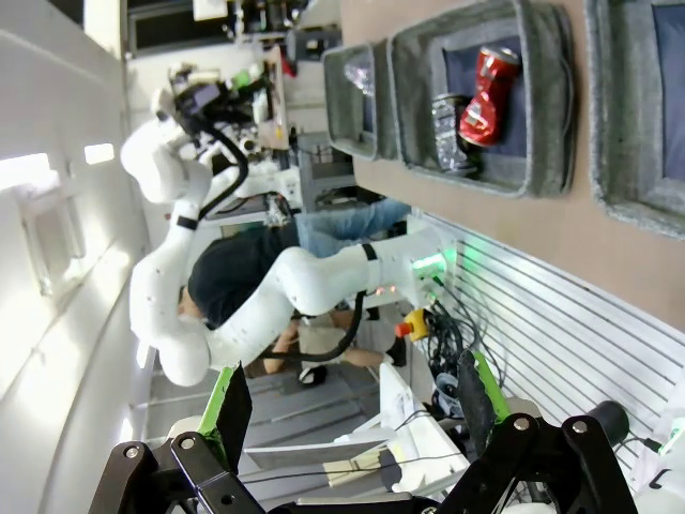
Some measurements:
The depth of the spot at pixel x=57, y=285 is 2301mm.
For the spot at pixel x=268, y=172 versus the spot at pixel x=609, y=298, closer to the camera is the spot at pixel x=609, y=298.
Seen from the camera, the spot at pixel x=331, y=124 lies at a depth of 894mm.
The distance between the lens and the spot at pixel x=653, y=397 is 417mm.
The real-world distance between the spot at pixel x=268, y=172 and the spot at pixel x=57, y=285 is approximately 1752mm.
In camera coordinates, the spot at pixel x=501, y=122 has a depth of 443mm.
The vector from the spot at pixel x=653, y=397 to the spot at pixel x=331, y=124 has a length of 860mm.
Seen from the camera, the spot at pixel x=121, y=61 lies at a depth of 4458mm.
